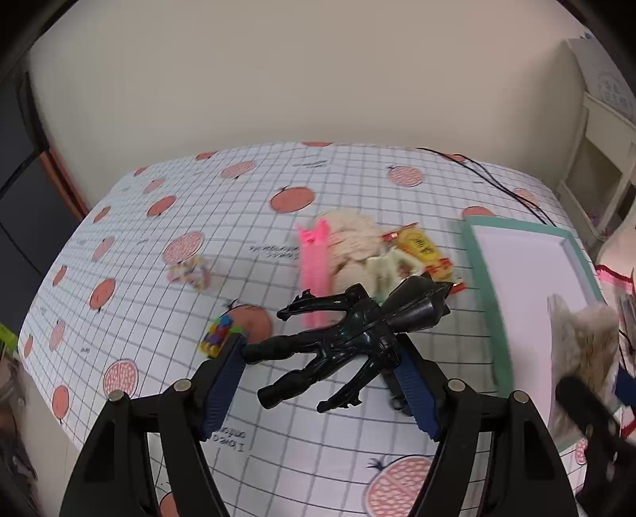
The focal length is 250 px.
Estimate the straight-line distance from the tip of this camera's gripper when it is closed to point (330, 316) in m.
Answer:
0.07

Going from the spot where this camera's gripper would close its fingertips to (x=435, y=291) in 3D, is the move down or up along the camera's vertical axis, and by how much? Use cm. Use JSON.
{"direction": "up", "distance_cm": 2.7}

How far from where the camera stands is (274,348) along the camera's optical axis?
109 mm

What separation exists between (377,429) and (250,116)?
646mm

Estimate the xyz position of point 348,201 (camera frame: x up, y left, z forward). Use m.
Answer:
(0.105, -0.045, 0.343)

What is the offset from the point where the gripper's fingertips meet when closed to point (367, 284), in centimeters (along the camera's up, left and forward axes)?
(2.4, -4.8, 9.8)

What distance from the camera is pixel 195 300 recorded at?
266mm

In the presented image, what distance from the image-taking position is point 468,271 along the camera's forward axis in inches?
9.84

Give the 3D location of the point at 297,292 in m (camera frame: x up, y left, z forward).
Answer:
(-0.020, 0.021, 0.259)

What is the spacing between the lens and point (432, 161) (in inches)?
15.88

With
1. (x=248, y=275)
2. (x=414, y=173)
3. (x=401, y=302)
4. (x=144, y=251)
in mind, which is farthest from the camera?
(x=414, y=173)

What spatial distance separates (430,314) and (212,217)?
0.35m

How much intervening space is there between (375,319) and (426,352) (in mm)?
137

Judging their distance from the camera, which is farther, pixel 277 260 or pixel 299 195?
pixel 299 195

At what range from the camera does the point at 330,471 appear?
15.0cm

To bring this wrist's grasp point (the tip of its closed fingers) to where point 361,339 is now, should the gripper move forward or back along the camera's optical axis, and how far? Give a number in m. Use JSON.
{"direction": "back", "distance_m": 0.028}

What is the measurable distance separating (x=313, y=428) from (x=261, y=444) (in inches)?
1.88

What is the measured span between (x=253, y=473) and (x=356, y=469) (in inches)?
3.43

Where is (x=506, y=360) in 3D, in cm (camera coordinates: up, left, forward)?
(-7.8, -16.9, 16.0)

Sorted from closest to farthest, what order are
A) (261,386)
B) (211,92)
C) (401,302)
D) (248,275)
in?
(401,302), (261,386), (248,275), (211,92)

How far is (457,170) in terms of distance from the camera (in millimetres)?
380

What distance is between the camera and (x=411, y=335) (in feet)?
0.71

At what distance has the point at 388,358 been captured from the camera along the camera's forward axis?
0.320 feet

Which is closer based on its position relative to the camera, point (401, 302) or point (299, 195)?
point (401, 302)

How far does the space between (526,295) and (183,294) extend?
425mm

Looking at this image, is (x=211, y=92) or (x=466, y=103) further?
(x=211, y=92)

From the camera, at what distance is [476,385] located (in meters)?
0.17
